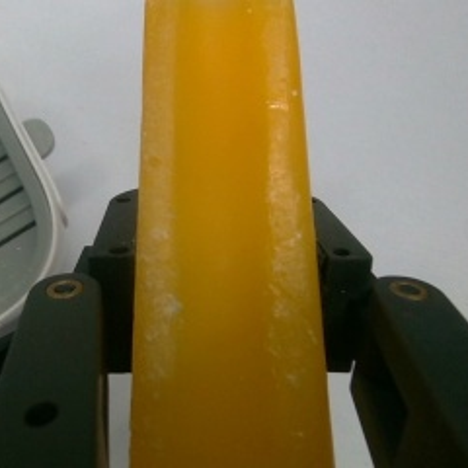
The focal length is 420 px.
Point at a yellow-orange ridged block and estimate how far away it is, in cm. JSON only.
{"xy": [229, 406], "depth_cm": 6.8}
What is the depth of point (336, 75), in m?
0.258
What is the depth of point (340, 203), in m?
0.235
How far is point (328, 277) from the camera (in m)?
0.082
